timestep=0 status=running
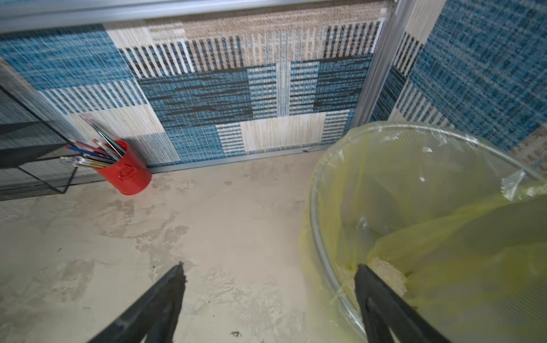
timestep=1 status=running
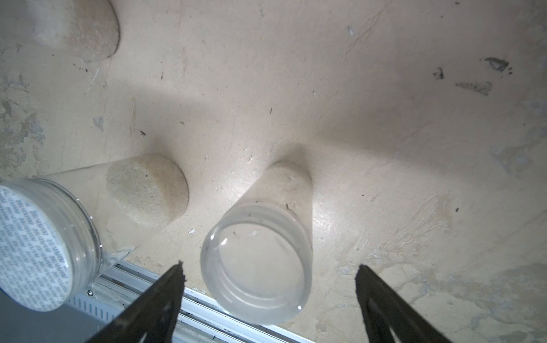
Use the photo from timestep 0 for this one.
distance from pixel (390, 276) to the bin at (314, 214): 31.9 cm.
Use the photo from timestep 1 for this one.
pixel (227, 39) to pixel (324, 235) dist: 20.6 cm.
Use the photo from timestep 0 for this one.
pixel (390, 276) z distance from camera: 38.6 cm.
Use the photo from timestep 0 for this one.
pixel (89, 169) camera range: 57.3 cm.
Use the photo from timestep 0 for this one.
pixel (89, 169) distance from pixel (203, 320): 53.2 cm.
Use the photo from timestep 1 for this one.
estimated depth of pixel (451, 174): 16.9 cm.
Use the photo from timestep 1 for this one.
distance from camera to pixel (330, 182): 19.1 cm.
